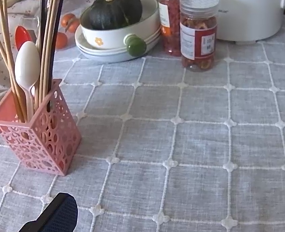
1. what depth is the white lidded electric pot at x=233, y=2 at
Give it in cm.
36.2 cm
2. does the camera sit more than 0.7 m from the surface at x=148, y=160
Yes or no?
no
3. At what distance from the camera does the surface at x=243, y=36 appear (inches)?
16.2 in
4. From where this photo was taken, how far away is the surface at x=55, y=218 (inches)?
3.6 in
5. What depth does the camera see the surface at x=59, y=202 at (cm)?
9.9 cm
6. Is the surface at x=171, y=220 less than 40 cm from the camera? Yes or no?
yes
